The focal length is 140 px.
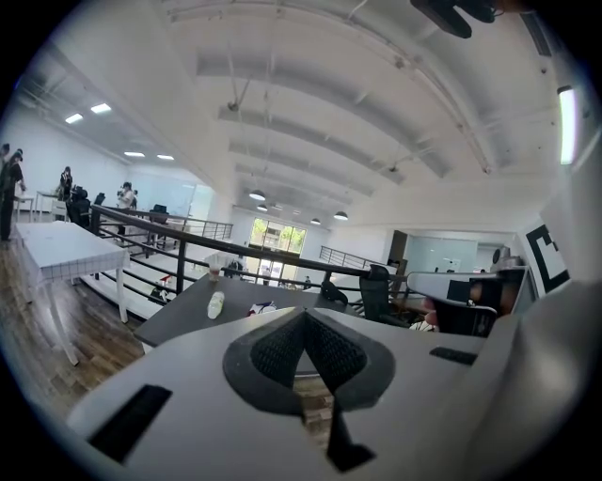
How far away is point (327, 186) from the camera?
568.4cm

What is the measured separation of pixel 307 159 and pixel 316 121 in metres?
1.739

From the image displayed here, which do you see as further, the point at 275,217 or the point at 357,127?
the point at 275,217

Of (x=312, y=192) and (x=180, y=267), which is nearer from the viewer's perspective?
(x=180, y=267)

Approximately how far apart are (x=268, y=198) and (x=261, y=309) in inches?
267.15

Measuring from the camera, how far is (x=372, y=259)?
500.9cm

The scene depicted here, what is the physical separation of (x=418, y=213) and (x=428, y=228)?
0.567 metres

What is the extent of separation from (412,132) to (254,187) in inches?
255.51

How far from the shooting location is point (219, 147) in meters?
3.451

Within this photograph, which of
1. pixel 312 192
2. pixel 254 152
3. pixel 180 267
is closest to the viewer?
pixel 180 267

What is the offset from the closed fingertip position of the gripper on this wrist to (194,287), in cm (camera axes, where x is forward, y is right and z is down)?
(62.5, -69.1, 25.4)

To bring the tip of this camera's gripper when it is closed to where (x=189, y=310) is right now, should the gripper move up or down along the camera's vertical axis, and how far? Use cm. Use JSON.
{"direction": "down", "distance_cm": 28.9}

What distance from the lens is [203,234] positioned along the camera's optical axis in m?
4.310

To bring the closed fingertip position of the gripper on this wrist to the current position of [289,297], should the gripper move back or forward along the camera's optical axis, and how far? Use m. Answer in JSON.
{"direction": "forward", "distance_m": 0.932}

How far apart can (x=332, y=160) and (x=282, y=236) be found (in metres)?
4.248

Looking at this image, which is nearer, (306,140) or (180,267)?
(180,267)

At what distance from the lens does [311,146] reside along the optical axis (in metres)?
3.603

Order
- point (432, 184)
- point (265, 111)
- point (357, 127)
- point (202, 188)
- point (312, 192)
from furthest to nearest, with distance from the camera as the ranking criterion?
point (312, 192) > point (202, 188) > point (432, 184) > point (357, 127) > point (265, 111)

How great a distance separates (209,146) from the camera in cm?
294.7

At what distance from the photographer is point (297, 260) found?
1318 mm

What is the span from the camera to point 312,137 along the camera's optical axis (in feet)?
10.428

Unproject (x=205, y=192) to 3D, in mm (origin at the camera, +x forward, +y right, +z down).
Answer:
(4711, -3780, -1813)

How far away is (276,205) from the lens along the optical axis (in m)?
6.924

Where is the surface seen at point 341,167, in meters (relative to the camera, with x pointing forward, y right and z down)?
(4.370, 1.277, -2.384)

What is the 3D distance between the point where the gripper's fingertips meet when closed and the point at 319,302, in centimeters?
105.5

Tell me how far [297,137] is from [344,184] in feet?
8.707

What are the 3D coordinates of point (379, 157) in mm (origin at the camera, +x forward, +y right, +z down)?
(3306, 2073, -2237)
